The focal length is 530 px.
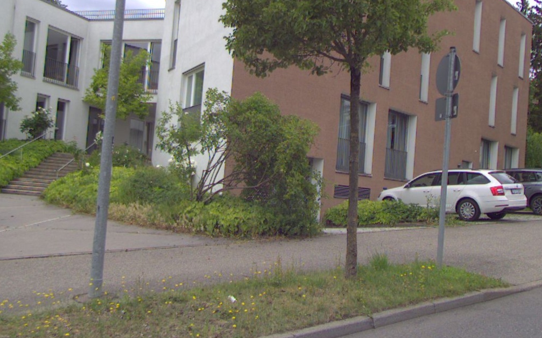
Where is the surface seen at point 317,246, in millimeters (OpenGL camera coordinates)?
(828, -1331, -9495)

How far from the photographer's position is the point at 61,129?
26058 mm

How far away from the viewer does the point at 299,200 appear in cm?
1081

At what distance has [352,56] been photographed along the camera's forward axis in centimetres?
598

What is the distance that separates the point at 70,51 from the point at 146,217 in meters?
19.0

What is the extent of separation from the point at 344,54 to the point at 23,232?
685 cm

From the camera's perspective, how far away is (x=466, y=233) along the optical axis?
11.8 metres

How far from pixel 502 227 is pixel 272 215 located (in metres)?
6.07

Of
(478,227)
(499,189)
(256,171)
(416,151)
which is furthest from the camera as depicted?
(416,151)

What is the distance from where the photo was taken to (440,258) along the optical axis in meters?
8.64

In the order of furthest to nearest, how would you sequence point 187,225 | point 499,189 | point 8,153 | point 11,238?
point 8,153 → point 499,189 → point 187,225 → point 11,238

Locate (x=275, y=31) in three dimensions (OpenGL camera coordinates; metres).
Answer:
(0.04, 1.43, -5.71)

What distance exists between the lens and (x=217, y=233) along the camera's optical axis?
10.3 m

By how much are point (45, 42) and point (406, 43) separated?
86.8ft

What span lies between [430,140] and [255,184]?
13.4m

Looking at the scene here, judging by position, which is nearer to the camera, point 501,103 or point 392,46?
point 392,46

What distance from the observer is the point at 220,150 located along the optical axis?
39.1 feet

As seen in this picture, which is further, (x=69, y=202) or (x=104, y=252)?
(x=69, y=202)

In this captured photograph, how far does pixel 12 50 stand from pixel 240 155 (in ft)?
52.8

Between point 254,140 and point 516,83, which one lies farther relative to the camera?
point 516,83

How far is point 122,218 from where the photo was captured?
11048mm

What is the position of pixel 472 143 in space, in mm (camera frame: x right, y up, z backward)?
(9836, 1211, -26417)

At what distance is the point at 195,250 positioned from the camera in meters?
8.76
